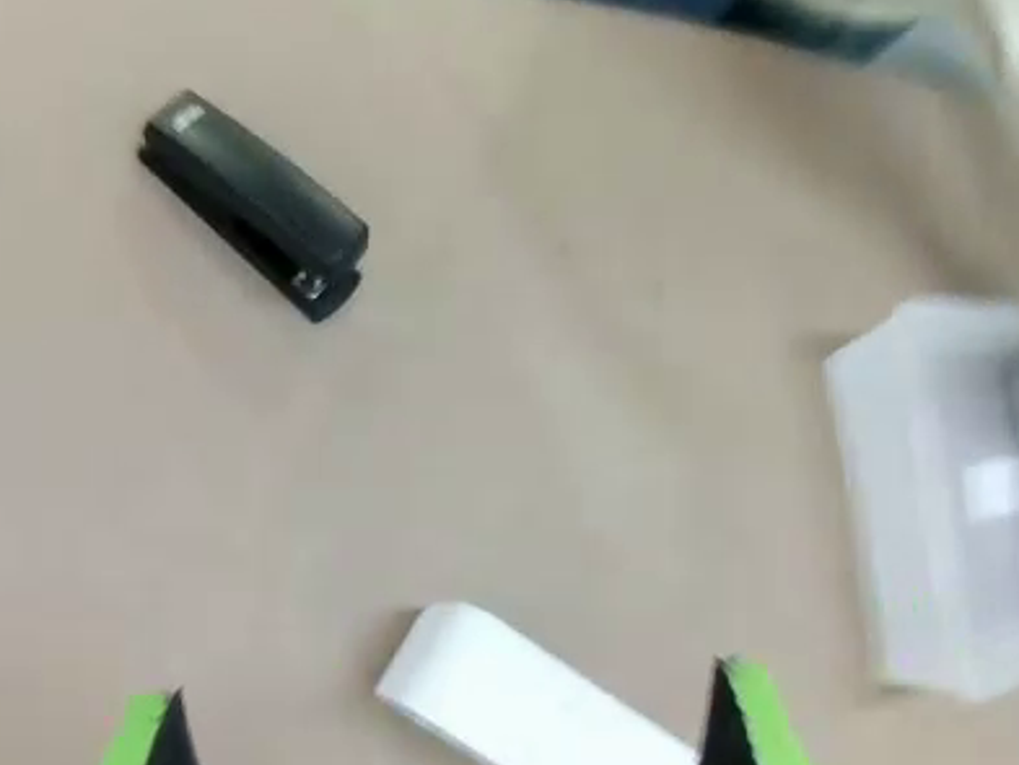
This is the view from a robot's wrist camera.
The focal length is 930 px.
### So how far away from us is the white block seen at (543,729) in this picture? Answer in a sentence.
Judging by eye, the white block seen at (543,729) is 34.6 cm from the camera.

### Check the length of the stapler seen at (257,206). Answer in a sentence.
Measured along its longest side, the stapler seen at (257,206) is about 12.4 cm.

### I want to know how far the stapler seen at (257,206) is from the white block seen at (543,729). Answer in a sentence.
From the stapler seen at (257,206) to the white block seen at (543,729) it is 24.5 cm.

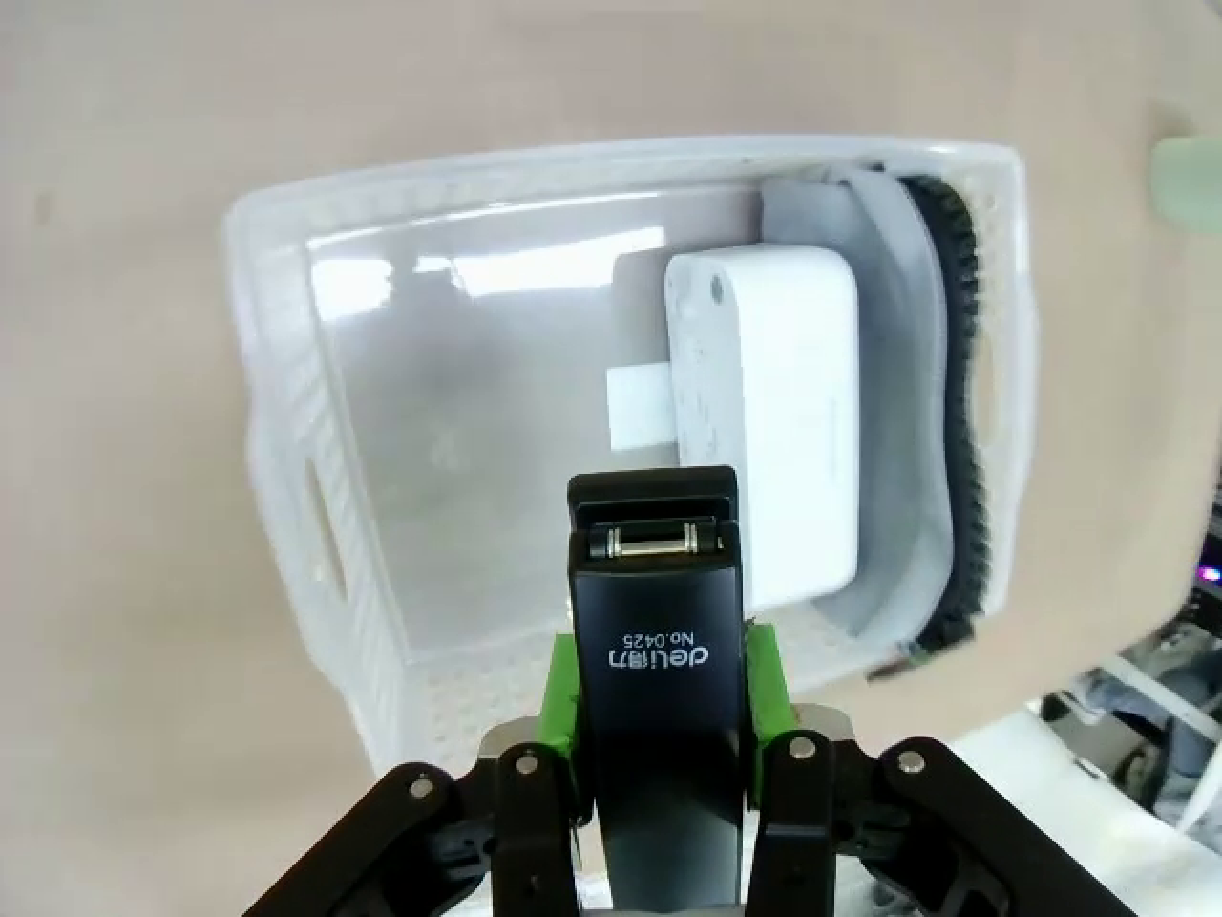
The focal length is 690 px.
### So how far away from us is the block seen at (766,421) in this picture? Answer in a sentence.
Judging by eye, the block seen at (766,421) is 22.7 cm from the camera.

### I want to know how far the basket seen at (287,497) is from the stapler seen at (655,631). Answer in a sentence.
From the basket seen at (287,497) to the stapler seen at (655,631) it is 13.2 cm.

